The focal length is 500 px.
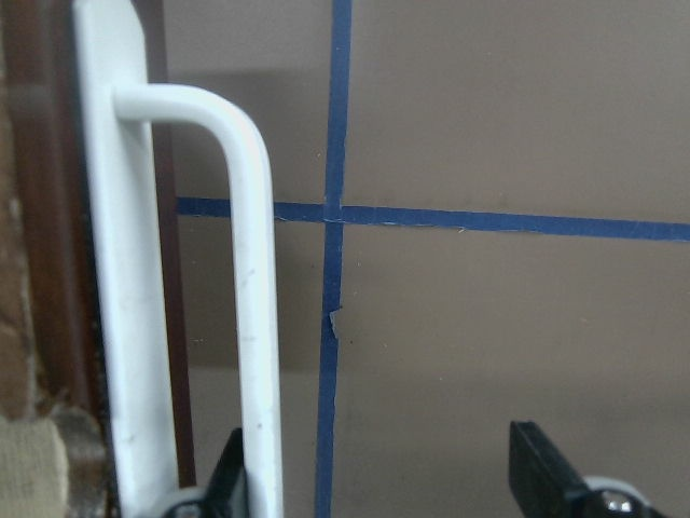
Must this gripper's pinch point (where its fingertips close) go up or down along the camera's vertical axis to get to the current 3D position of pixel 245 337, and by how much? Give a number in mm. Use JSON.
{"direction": "up", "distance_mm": 38}

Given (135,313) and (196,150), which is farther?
(196,150)

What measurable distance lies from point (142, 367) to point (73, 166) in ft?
0.179

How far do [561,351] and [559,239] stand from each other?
65mm

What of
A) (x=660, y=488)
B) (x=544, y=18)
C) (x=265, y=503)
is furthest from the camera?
(x=660, y=488)

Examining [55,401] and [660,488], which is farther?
[660,488]

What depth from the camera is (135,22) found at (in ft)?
0.437

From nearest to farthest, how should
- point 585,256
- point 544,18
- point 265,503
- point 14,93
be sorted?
point 14,93, point 265,503, point 544,18, point 585,256

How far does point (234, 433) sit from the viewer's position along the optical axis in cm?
15.0

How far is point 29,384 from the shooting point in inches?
4.95

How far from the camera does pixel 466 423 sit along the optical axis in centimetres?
29.1

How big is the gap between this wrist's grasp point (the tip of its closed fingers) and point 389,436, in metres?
0.142

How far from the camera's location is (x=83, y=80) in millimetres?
116

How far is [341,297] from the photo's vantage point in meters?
0.279

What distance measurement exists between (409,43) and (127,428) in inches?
8.55

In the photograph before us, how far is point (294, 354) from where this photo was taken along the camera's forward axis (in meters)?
0.285

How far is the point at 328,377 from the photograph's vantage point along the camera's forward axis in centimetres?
28.7

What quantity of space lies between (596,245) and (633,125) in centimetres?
6.5

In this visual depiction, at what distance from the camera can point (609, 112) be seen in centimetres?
26.0

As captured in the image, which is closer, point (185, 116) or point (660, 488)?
point (185, 116)

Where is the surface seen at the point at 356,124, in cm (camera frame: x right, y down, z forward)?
(0.3, -6.9, 26.3)

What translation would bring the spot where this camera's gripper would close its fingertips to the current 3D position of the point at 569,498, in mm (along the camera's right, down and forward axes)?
(38, -6, -49)

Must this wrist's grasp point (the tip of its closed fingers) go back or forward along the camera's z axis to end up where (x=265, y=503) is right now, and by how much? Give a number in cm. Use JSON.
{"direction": "back", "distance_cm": 2.6}

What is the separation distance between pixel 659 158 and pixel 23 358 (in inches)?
11.56

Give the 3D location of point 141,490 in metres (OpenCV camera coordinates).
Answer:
(-0.056, 0.062, 0.132)

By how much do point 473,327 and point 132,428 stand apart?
19.7 centimetres

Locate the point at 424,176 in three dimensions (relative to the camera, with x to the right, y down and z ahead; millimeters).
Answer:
(39, -43, 267)
